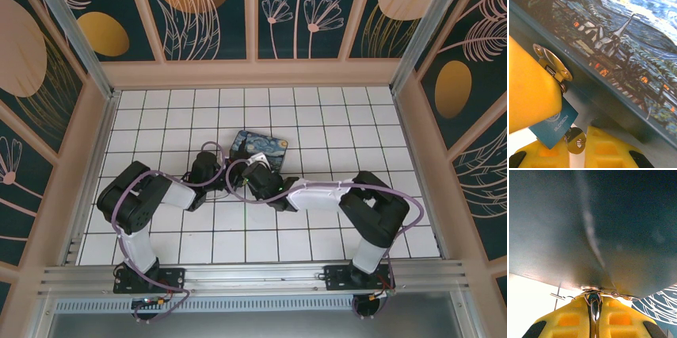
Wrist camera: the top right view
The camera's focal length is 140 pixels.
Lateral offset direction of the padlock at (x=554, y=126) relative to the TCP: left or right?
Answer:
Relative to my fingers, the padlock at (x=554, y=126) is on my left.
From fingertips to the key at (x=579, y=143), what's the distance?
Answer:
The separation between the fingertips and the key at (x=579, y=143) measures 0.8 inches.
